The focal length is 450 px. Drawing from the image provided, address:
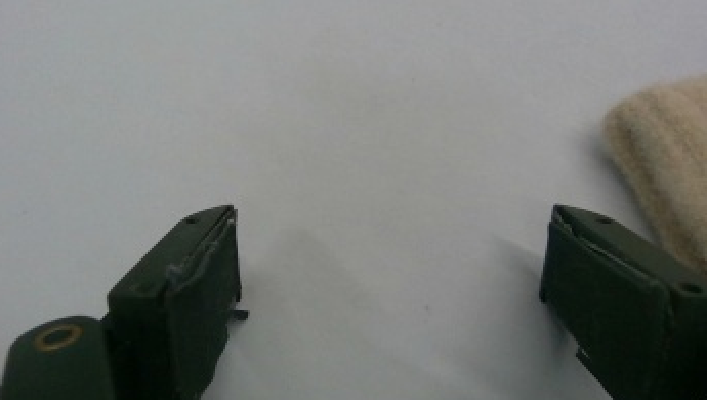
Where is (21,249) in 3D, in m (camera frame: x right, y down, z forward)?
(-0.086, 0.013, 0.115)

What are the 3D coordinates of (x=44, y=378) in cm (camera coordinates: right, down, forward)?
(-3.7, 2.2, 5.3)

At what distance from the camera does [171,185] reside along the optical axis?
4.87 inches

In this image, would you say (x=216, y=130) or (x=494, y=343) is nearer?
(x=494, y=343)

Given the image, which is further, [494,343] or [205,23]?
[205,23]

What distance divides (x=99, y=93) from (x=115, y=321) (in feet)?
0.35

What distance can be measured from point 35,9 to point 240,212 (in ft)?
0.40

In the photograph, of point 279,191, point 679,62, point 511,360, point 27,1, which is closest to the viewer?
point 511,360

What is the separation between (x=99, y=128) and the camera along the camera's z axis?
0.441 ft

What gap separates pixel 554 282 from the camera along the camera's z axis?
0.286 ft

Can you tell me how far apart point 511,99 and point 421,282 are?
67 mm

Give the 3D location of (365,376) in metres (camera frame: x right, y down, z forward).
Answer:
(0.003, 0.039, 0.097)

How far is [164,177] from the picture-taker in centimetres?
12.5

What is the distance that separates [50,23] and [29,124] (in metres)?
0.05

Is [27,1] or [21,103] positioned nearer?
[21,103]

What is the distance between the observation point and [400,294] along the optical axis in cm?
10.7

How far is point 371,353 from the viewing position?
0.10m

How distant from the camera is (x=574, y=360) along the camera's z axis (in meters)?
0.10

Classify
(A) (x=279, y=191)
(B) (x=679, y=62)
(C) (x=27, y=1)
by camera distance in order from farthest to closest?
(C) (x=27, y=1) → (B) (x=679, y=62) → (A) (x=279, y=191)

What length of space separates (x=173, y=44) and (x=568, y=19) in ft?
0.45

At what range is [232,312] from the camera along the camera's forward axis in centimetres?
10.5

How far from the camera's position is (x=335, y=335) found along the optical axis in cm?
10.2

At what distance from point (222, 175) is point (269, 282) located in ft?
0.12
